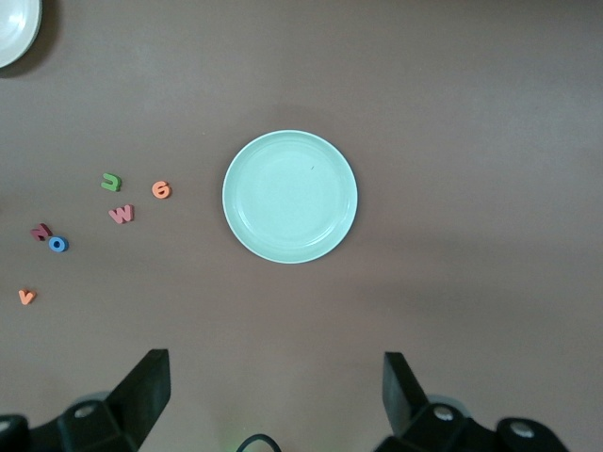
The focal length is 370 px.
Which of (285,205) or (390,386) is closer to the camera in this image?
(390,386)

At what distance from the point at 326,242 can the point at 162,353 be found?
0.429m

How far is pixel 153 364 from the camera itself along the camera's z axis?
134mm

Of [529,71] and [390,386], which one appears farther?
[529,71]

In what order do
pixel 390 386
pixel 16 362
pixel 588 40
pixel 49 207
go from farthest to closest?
1. pixel 16 362
2. pixel 49 207
3. pixel 588 40
4. pixel 390 386

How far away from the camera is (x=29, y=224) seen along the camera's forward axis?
0.580 metres

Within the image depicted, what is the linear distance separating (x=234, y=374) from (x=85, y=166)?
1.375 ft

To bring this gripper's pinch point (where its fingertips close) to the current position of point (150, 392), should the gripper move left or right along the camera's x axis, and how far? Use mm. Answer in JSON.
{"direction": "left", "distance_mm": 45}

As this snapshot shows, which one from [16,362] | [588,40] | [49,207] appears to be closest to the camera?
[588,40]

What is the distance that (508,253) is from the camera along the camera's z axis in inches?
22.68

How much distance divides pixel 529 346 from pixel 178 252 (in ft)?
1.989

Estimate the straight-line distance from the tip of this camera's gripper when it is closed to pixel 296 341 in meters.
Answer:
0.473

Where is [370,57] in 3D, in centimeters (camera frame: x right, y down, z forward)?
(9.5, -24.1, 51.5)

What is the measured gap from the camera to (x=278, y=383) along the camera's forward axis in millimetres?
638

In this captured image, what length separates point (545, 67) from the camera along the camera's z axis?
51.3cm

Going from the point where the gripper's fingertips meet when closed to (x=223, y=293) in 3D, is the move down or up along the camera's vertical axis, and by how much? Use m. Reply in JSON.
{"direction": "down", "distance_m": 0.049}

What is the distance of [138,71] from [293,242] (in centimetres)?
33.8

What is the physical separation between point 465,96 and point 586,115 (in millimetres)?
180

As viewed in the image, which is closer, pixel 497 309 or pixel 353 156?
pixel 353 156

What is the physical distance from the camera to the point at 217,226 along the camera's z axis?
57.5cm

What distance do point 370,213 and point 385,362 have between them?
1.428 ft

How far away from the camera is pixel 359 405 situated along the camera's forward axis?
64.4 centimetres

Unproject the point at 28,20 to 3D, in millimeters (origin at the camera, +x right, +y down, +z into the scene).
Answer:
(-377, -284, 497)

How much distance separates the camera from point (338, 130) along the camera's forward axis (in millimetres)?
538

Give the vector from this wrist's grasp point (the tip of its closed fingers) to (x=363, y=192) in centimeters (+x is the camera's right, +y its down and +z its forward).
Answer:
(10.1, -11.3, 39.5)

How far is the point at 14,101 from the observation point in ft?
1.758

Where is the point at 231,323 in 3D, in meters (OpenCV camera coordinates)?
(-0.122, 0.162, 0.613)
